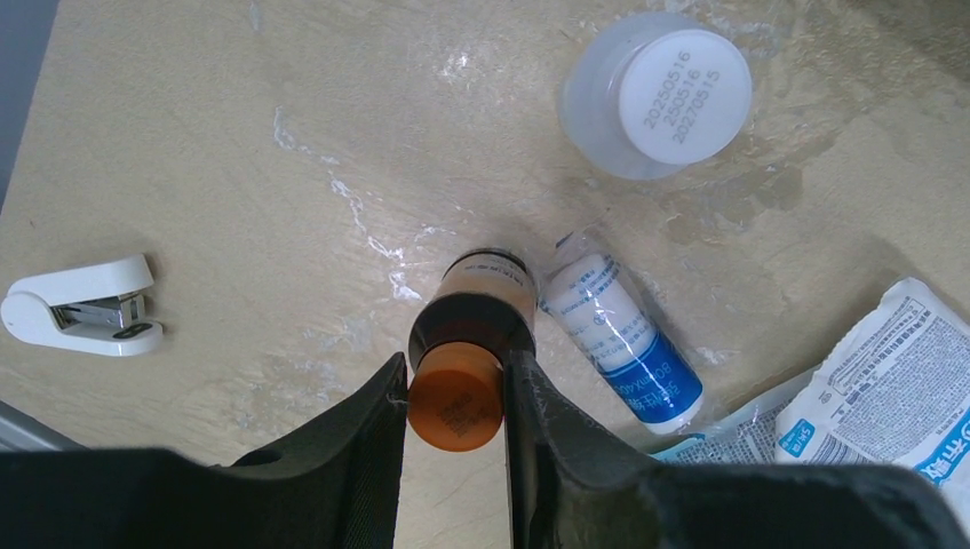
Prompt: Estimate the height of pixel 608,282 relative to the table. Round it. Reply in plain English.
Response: Its height is 1 in.

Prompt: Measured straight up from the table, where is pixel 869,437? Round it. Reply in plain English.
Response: It's 1 in up.

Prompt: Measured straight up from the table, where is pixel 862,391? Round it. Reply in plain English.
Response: It's 1 in up.

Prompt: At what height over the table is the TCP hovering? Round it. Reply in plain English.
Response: The tips are 3 in up.

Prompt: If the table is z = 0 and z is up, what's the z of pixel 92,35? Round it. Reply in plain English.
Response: Its height is 0 in.

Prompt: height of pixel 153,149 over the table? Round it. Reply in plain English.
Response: It's 0 in up.

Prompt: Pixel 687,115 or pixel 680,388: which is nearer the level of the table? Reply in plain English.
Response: It's pixel 680,388.

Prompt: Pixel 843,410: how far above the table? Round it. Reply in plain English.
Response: Its height is 1 in.

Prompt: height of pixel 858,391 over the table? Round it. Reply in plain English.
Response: Its height is 1 in.

